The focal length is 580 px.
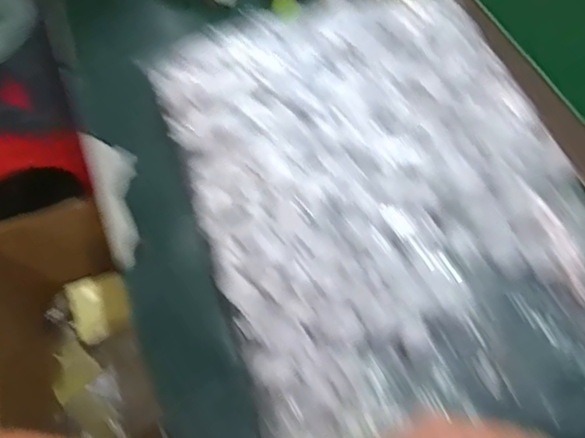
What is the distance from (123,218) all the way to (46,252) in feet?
2.145

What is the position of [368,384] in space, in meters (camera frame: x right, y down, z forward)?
(0.054, 0.117, 0.415)

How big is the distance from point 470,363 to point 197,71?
327 mm

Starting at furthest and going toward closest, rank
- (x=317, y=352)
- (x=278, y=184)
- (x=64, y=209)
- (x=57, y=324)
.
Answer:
1. (x=57, y=324)
2. (x=64, y=209)
3. (x=278, y=184)
4. (x=317, y=352)

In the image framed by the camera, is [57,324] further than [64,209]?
Yes

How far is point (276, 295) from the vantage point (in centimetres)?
43.5

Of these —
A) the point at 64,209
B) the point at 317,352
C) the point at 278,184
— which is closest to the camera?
the point at 317,352

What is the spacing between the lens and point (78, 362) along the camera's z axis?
1.022 meters

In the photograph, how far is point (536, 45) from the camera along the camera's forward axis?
73.8 centimetres

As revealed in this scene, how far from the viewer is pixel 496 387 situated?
412 millimetres

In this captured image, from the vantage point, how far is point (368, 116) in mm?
455

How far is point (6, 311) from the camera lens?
1.074 meters

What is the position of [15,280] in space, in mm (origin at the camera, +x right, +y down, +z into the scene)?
(-512, 113, 1077)

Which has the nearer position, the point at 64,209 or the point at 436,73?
the point at 436,73

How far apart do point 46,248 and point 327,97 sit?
0.798 meters

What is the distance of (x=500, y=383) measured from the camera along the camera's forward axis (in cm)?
41.3

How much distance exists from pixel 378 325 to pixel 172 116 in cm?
24.6

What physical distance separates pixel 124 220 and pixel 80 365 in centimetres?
61.7

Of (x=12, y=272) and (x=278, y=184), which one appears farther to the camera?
(x=12, y=272)

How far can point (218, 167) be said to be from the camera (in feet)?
1.561

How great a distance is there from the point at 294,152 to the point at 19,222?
24.27 inches

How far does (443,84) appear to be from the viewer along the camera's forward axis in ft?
1.541

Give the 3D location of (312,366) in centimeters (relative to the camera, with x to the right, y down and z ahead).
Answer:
(1.4, 10.4, 41.4)
